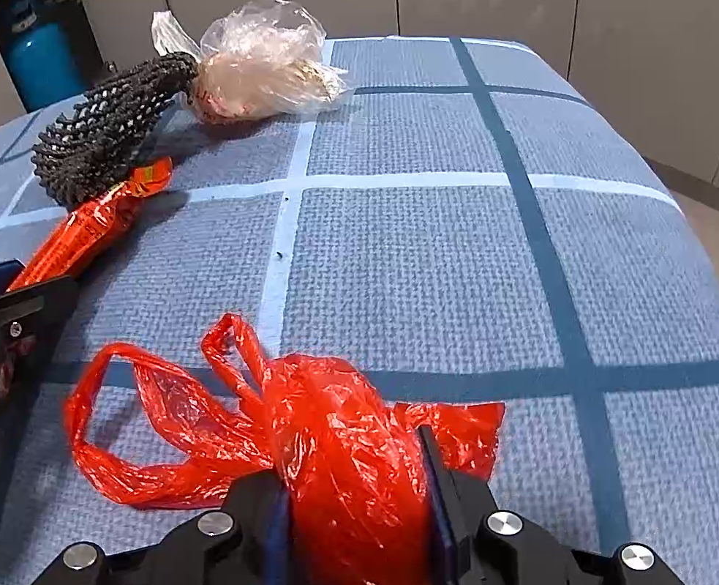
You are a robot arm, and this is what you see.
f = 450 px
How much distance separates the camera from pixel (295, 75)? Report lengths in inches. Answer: 9.1
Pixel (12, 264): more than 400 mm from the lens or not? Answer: No.
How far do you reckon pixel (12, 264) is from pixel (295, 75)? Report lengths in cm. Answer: 17.7
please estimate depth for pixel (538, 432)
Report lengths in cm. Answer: 12.4
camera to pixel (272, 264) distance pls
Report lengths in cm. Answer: 18.0
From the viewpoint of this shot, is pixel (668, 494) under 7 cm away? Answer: No.
